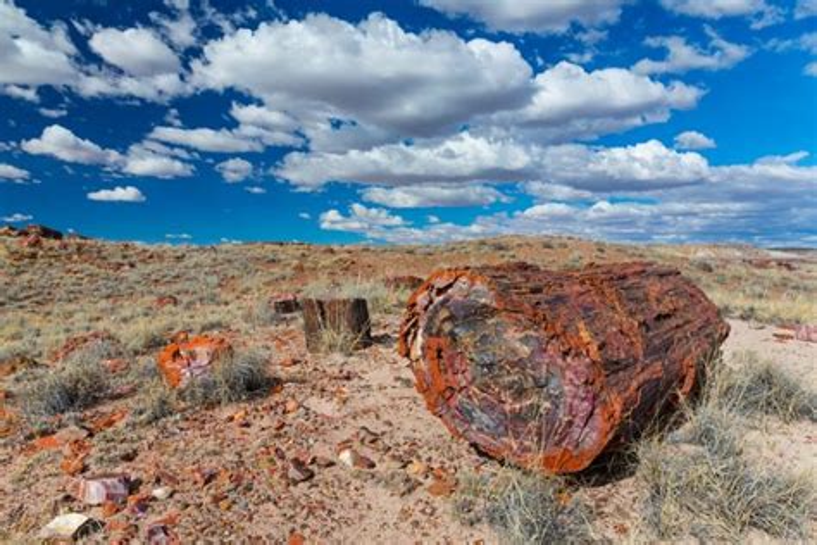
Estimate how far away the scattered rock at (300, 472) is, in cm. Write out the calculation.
Endpoints: (286, 471), (313, 471)
Real size ≈ 19.1 cm
Size in pixels = 313 − 286 = 27 px
Focal length ≈ 580 px
Depth = focal length × real size / size in pixels = 580 × 19.1 / 27 = 410.3 cm
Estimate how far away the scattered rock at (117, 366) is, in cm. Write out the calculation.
Endpoints: (103, 364), (128, 362)
Real size ≈ 30.2 cm
Size in pixels = √((128 − 103)² + (364 − 362)²) = 25 px
Depth = focal length × real size / size in pixels = 580 × 30.2 / 25 = 700.6 cm
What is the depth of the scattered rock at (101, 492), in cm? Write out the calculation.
Endpoints: (78, 493), (130, 487)
Real size ≈ 35.2 cm
Size in pixels = √((130 − 78)² + (493 − 487)²) = 52 px
Depth = focal length × real size / size in pixels = 580 × 35.2 / 52 = 392.6 cm
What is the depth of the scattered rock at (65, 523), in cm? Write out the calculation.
Endpoints: (39, 535), (91, 518)
Real size ≈ 33.1 cm
Size in pixels = √((91 − 39)² + (535 − 518)²) = 55 px
Depth = focal length × real size / size in pixels = 580 × 33.1 / 55 = 349.1 cm
